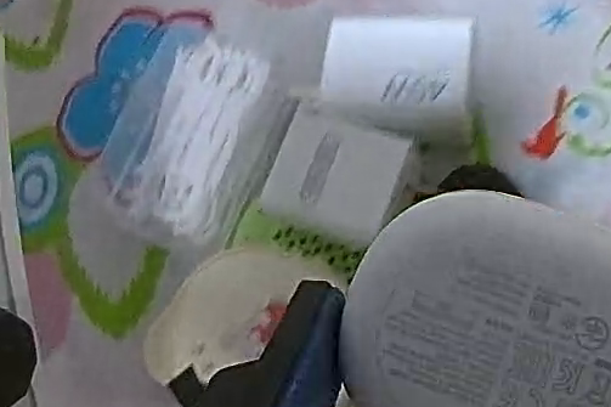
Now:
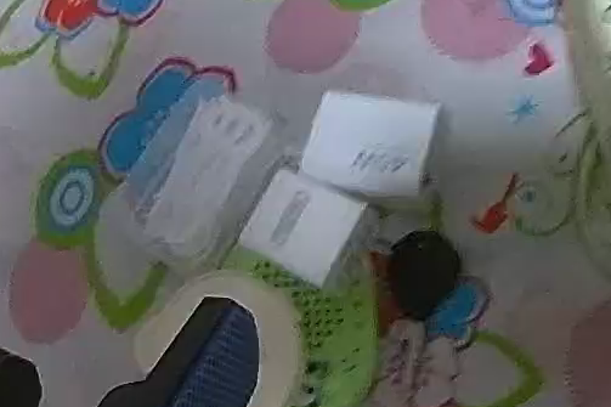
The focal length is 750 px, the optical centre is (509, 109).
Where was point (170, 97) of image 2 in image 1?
[136, 53]
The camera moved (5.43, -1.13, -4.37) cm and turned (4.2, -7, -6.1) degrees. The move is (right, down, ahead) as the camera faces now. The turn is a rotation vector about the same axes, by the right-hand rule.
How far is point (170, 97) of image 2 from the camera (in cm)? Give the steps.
In image 1: (136, 53)
Lens distortion: too large to triangulate
Depth ≈ 37.6 cm
